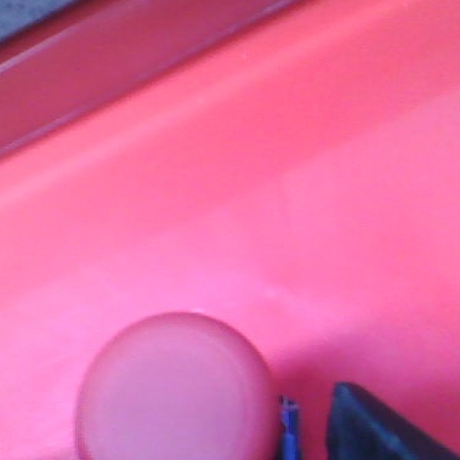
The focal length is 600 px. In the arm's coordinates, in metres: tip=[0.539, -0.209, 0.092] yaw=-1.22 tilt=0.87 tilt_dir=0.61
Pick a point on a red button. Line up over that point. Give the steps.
Red button: at (177, 409)
Spot straight below the gripper: (169, 435)
Error right in the picture ~ 0.005 m
Error up in the picture ~ 0.001 m
Picture right, in the arm's axes = (cos(yaw), sin(yaw)) = (cos(-1.22), sin(-1.22)) = (0.344, -0.939)
Picture up, in the arm's axes = (-sin(yaw), cos(yaw)) = (0.939, 0.344)
Move = error right * picture right + error up * picture up = 0.005 * (0.344, -0.939) + 0.001 * (0.939, 0.344) = (0.003, -0.004) m
New position = tip + move = (0.539, -0.209) + (0.003, -0.004) = (0.542, -0.213) m
Distance to move = sqrt(0.003**2 + (-0.004)**2) = 0.005 m
Lined up already (within 0.02 m)? 0.005 < 0.02, so yes
